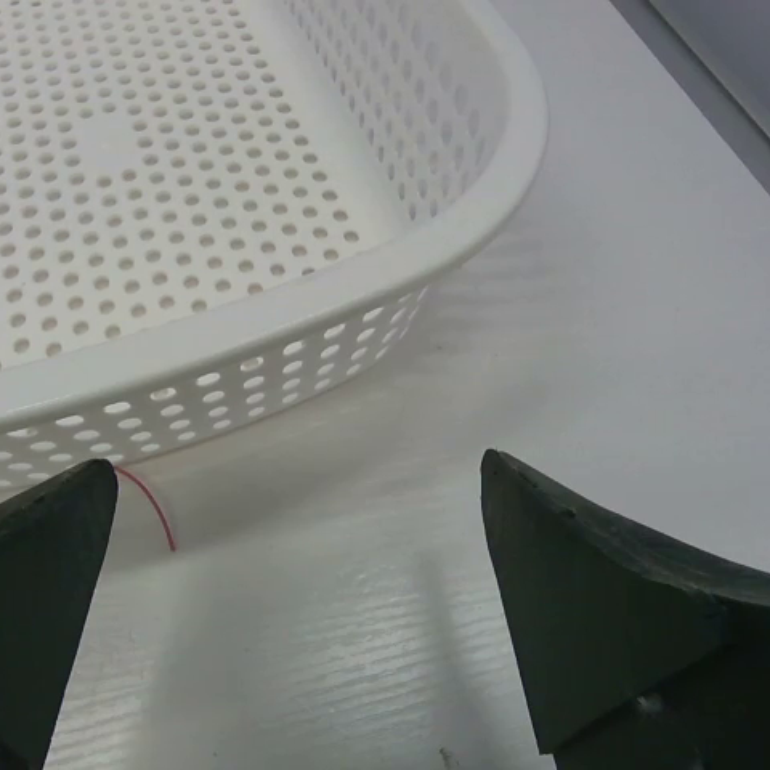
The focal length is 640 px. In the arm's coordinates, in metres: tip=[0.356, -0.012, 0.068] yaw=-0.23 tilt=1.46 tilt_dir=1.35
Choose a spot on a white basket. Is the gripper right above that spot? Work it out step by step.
White basket: at (45, 180)
Spot straight below the gripper: (307, 544)
Offset right in the picture ≈ -0.110 m
Offset up in the picture ≈ 0.153 m
Picture right, in the arm's axes = (cos(yaw), sin(yaw)) = (cos(-0.23), sin(-0.23)) = (0.974, -0.228)
Picture up, in the arm's axes = (-sin(yaw), cos(yaw)) = (0.228, 0.974)
Move = offset right · picture right + offset up · picture up = -0.110 · (0.974, -0.228) + 0.153 · (0.228, 0.974) = (-0.072, 0.174) m
Goal = tip + move = (0.356, -0.012) + (-0.072, 0.174) = (0.284, 0.162) m
Length of the move = √((-0.072)² + 0.174²) = 0.188 m
Lined up (within 0.02 m)? 0.188 ≥ 0.02, so no
